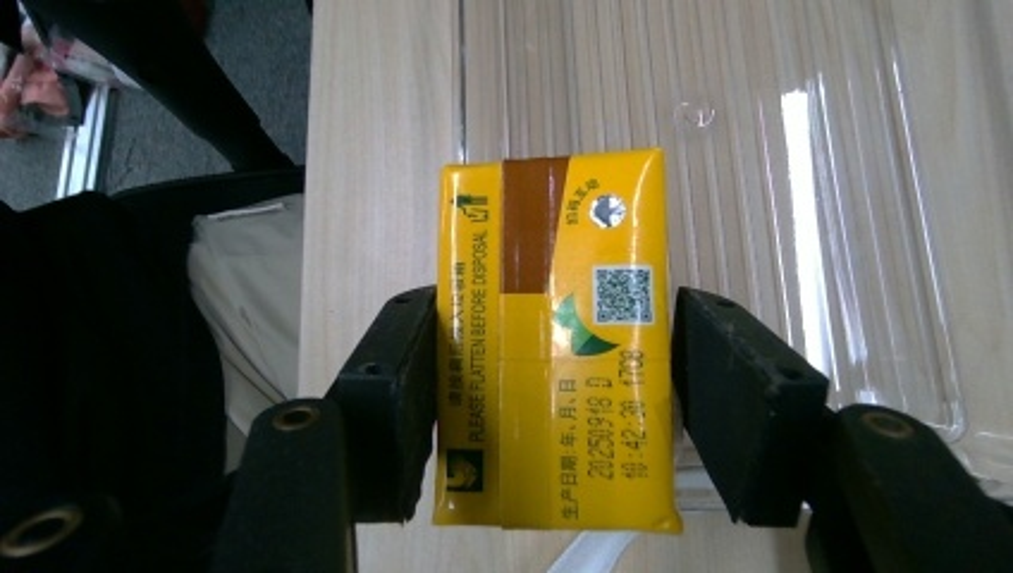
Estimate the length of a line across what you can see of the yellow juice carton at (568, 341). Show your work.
Actual span ≈ 3.6 cm
Edges: (440, 341), (667, 341)
Span in the image = 667 - 440 = 227 px
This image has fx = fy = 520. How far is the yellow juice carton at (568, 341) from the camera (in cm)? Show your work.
Distance from the camera = focal length · actual span / span in the image = 520 · 3.6 / 227 = 8.2 cm
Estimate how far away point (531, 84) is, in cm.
21.9
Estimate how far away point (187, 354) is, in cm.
30.3
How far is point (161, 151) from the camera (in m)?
1.043
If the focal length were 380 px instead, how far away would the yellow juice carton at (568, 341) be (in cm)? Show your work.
Distance from the camera = focal length · actual span / span in the image = 380 · 3.6 / 227 = 6.0 cm
